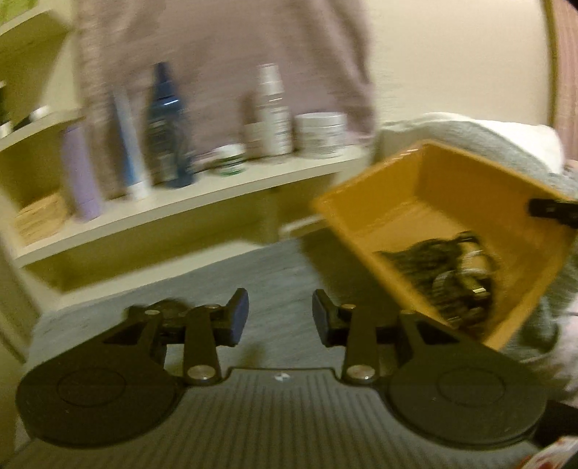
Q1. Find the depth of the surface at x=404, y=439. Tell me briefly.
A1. 3.8cm.

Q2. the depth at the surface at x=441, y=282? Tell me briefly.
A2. Approximately 21.3cm.

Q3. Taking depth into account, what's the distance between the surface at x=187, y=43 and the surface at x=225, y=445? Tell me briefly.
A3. 36.5cm or so.

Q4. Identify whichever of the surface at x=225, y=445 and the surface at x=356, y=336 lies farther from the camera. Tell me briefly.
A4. It would be the surface at x=356, y=336.

